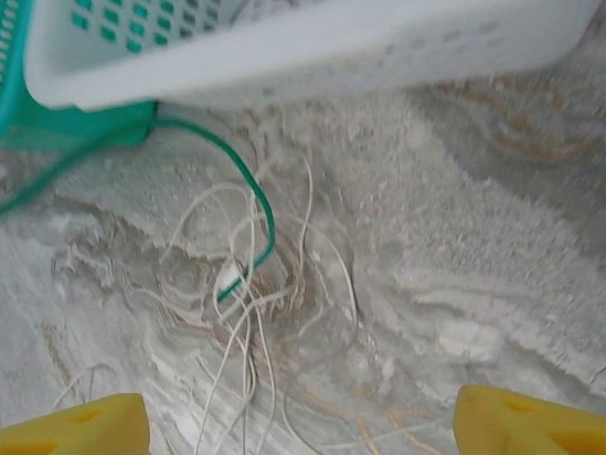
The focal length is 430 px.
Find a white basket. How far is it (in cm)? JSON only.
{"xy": [110, 42], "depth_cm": 23.0}
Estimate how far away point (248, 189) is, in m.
0.26
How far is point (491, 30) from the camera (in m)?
0.12
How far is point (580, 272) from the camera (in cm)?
15.3
